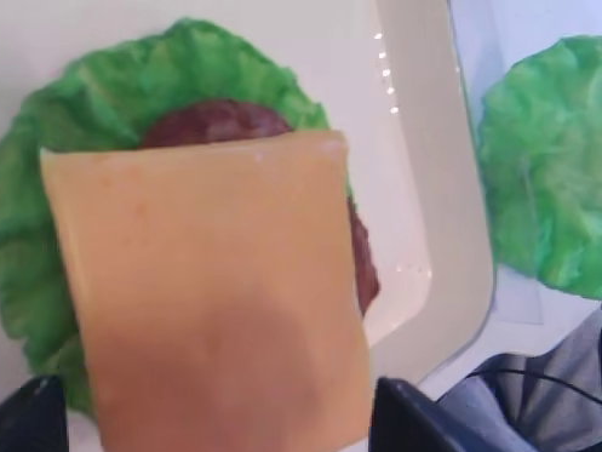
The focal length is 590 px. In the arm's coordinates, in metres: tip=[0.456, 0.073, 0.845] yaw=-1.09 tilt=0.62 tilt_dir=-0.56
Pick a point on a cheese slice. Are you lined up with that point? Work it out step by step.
Cheese slice: at (207, 253)
Where the gripper would land if it went straight down: (182, 383)
Gap right in the image: about 0.007 m
Gap up in the image: about 0.029 m
Image right, in the arm's axes = (cos(yaw), sin(yaw)) = (cos(-1.09), sin(-1.09)) = (0.462, -0.887)
Image up, in the arm's axes = (-sin(yaw), cos(yaw)) = (0.887, 0.462)
Move = gap right * image right + gap up * image up = 0.007 * (0.462, -0.887) + 0.029 * (0.887, 0.462) = (0.029, 0.007) m
New position = tip + move = (0.456, 0.073) + (0.029, 0.007) = (0.485, 0.080) m
Length of the move = sqrt(0.029^2 + 0.007^2) = 0.030 m
Lined up (within 0.02 m)? 0.030 >= 0.02, so no
